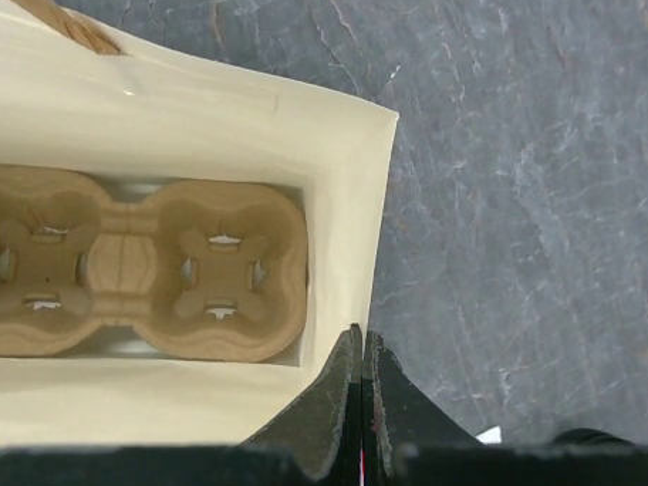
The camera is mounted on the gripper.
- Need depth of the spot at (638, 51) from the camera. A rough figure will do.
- around 52 centimeters
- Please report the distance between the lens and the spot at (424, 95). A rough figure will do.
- around 45 centimeters
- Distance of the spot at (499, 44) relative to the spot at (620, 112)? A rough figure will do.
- around 14 centimeters
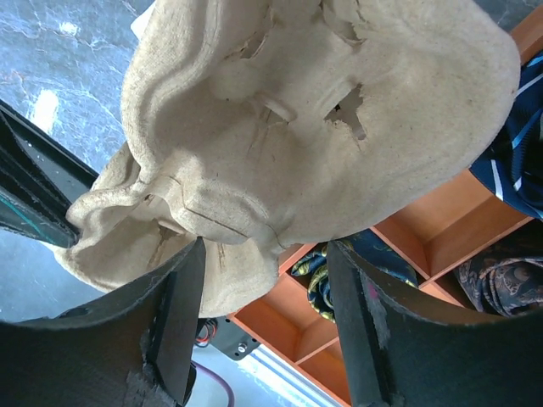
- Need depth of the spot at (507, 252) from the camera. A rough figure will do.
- around 22 centimeters
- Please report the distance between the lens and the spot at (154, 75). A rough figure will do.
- around 9 centimeters
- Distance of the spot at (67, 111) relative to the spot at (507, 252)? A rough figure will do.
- around 40 centimeters
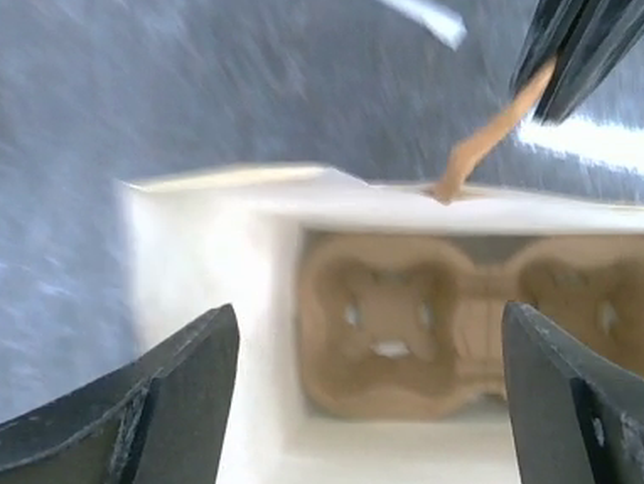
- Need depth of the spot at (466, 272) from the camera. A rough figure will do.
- around 35 centimeters
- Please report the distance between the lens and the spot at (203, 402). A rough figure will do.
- around 12 centimeters
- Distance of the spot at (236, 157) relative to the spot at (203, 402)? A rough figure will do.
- around 32 centimeters
